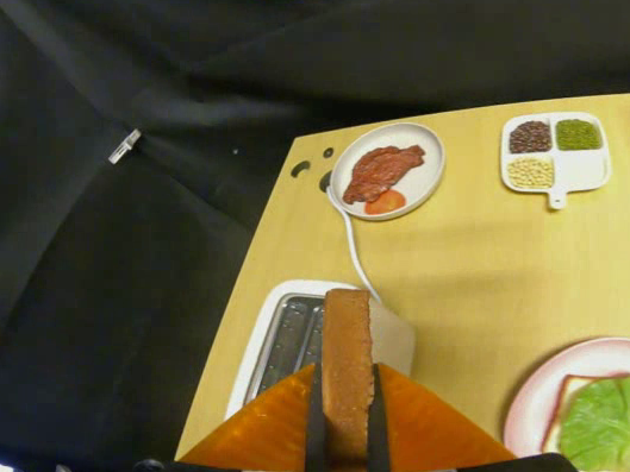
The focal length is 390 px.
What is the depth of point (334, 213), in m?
0.67
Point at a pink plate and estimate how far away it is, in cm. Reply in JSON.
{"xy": [609, 356], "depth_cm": 32.9}
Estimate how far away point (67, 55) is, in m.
0.63
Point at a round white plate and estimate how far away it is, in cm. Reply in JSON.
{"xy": [403, 133], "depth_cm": 68.6}
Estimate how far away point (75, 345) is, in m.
0.66
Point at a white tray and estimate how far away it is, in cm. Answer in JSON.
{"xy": [582, 165], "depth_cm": 47.8}
